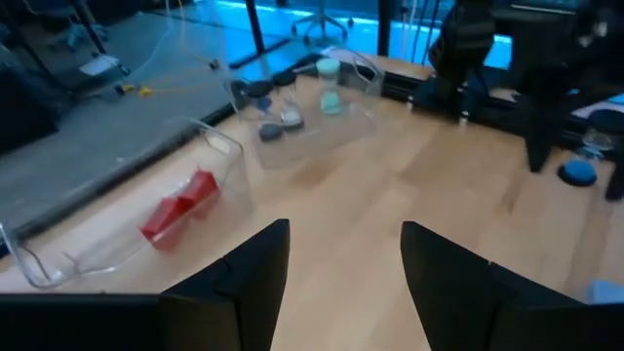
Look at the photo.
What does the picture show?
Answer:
A robot gripper is over a light wooden table with two clear bins holding small objects, and another dark robot gripper is near a blue-ended object on the right.
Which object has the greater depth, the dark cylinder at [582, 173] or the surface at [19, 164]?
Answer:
The surface at [19, 164].
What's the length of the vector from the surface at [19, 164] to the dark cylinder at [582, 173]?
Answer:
2.90 meters.
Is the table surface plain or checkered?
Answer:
Plain
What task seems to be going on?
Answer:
Robot grippers seem to be sorting small objects into clear bins.
